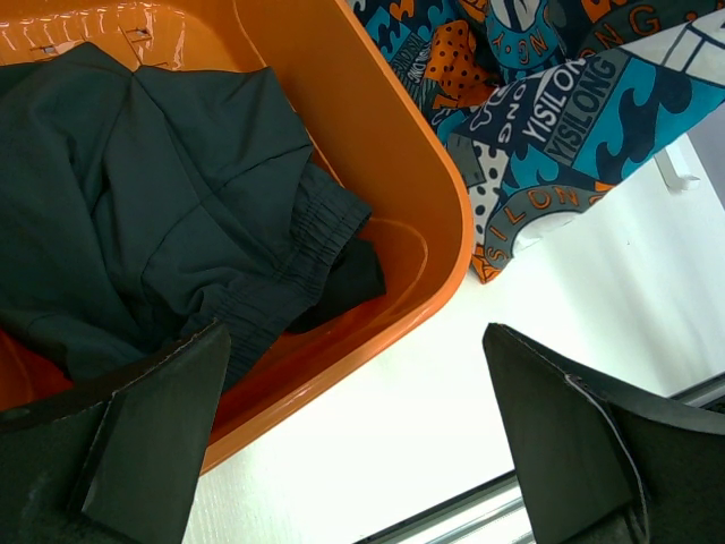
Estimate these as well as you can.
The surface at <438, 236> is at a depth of 287 mm.
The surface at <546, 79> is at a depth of 307 mm.
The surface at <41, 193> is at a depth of 263 mm.
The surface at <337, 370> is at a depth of 211 mm.
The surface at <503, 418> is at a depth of 133 mm.
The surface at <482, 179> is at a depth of 376 mm.
